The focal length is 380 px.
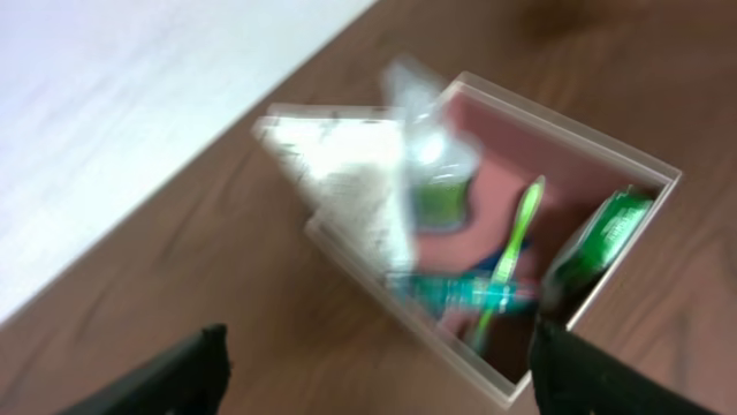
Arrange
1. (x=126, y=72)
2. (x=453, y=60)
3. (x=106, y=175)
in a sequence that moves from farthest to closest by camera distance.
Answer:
(x=453, y=60), (x=106, y=175), (x=126, y=72)

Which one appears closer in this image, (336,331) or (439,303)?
(439,303)

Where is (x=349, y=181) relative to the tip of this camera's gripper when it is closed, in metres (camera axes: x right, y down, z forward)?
(-0.012, -0.050, 0.127)

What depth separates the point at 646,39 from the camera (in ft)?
1.43

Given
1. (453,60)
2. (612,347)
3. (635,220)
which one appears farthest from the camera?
(453,60)

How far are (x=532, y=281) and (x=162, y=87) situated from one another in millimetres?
440

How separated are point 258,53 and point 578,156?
1.316 ft

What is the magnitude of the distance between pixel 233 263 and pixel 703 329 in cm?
42.5

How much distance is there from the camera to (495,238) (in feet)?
1.17

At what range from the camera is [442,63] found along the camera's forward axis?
492 mm

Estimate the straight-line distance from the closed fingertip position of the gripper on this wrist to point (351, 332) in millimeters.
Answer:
261

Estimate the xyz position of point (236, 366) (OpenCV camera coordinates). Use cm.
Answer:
(-12.7, 14.8, 35.0)

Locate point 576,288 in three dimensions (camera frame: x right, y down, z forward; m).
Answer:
(0.152, 0.060, 0.276)

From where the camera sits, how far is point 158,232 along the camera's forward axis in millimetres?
454

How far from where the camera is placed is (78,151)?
0.40 metres

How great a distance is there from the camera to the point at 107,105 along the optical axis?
0.39 metres

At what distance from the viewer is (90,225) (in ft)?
1.47

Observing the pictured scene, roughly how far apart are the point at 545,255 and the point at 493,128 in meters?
0.13

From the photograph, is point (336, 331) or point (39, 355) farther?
point (39, 355)

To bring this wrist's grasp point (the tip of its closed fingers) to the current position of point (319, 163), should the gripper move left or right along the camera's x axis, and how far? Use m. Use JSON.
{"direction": "left", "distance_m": 0.029}

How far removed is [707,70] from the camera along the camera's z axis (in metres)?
0.40

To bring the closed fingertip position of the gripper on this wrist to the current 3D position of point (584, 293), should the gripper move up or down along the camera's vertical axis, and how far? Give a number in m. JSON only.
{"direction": "down", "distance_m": 0.028}

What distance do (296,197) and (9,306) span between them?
356 millimetres

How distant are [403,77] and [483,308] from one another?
19.2 cm

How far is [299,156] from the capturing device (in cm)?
21.6

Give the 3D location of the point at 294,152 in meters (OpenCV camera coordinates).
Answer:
(-0.044, -0.032, 0.215)
